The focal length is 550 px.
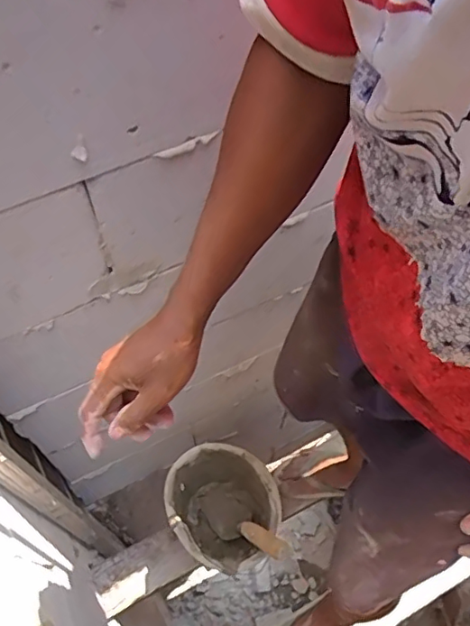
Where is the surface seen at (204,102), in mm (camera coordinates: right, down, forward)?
(-32, -212, 581)

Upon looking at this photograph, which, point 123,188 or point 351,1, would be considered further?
point 123,188

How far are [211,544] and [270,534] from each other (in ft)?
0.672

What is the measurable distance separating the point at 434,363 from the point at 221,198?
0.215 metres

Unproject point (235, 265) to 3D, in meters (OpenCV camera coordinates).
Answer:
(0.001, -0.039, 0.480)

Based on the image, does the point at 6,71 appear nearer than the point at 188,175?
Yes

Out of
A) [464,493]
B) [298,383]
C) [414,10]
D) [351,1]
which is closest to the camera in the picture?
[414,10]

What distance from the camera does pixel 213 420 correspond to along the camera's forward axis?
1.339 metres

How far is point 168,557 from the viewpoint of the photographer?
1.197 metres

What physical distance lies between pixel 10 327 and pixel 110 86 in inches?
13.40

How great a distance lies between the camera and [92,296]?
735 millimetres

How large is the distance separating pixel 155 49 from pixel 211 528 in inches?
39.64

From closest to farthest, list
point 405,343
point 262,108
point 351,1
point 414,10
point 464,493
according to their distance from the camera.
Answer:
point 414,10
point 351,1
point 405,343
point 262,108
point 464,493

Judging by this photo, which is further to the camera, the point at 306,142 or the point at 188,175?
the point at 188,175

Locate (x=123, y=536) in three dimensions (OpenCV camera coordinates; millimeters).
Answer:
(-369, 737, 1753)

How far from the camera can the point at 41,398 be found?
86.6cm

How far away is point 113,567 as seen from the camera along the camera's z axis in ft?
3.882

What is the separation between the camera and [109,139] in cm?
55.6

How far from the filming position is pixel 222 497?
4.093 feet

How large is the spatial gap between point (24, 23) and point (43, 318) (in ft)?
1.223

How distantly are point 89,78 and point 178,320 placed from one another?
0.738 feet

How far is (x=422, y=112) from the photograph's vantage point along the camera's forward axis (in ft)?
0.904

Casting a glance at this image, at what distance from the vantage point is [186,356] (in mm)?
491
